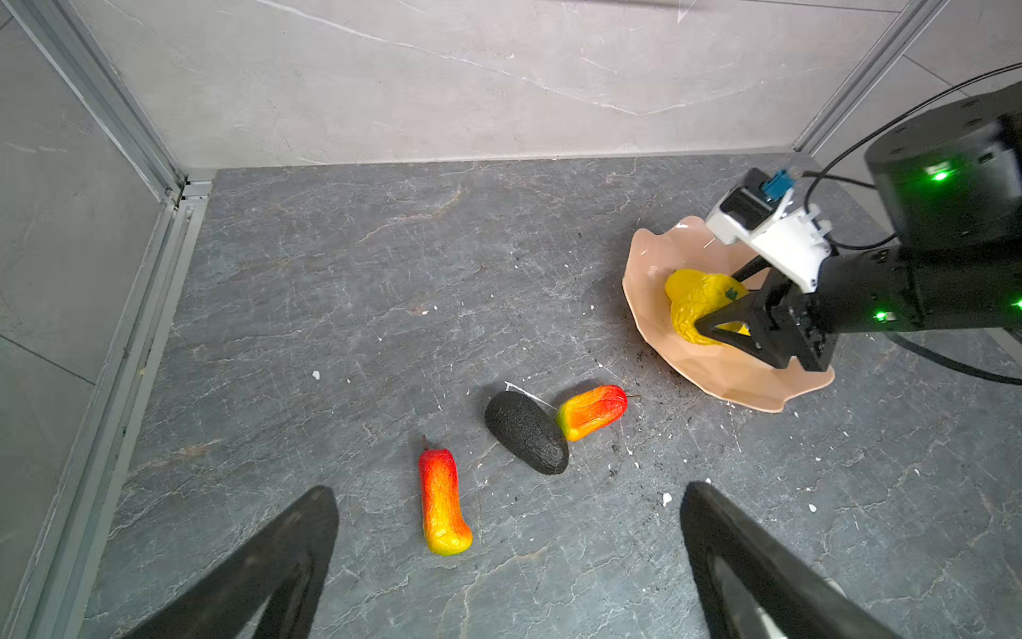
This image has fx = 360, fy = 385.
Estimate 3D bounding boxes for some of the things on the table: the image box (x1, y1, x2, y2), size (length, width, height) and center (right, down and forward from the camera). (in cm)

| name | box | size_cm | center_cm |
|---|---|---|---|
| red and yellow pepper | [419, 449, 473, 556] | [7.6, 3.5, 3.5] | [-6.1, 15.1, 32.1] |
| dark green avocado | [484, 390, 569, 474] | [8.8, 4.4, 4.0] | [1.6, 10.7, 35.7] |

